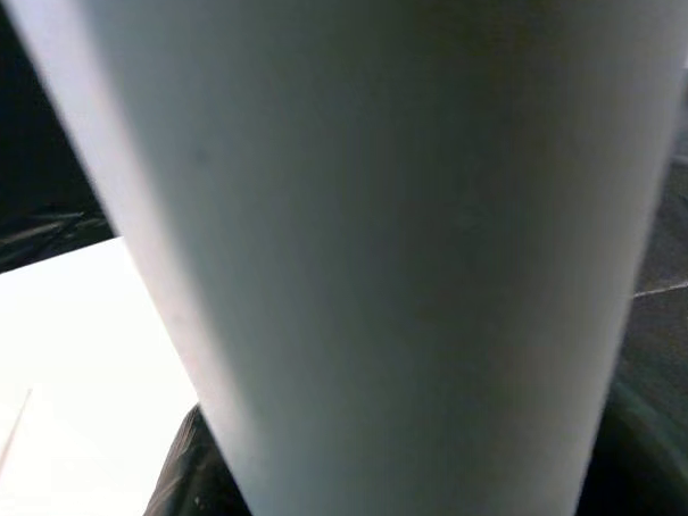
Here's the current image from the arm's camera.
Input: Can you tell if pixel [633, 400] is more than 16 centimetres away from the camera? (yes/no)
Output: No.
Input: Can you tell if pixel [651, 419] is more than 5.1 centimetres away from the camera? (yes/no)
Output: Yes.
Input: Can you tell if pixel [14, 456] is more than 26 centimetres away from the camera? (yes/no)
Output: No.
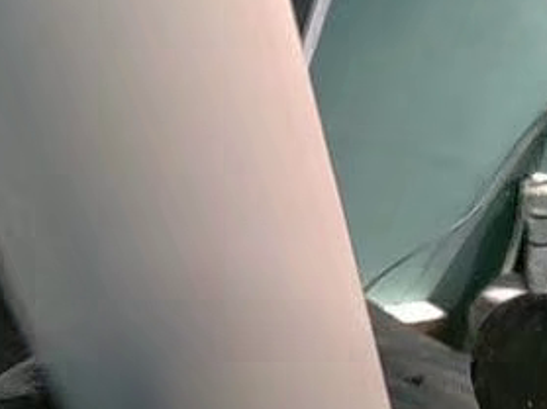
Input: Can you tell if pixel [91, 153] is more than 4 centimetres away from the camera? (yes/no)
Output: Yes.
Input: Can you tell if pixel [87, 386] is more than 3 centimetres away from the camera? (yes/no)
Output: Yes.
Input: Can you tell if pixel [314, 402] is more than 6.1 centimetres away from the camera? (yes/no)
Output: Yes.
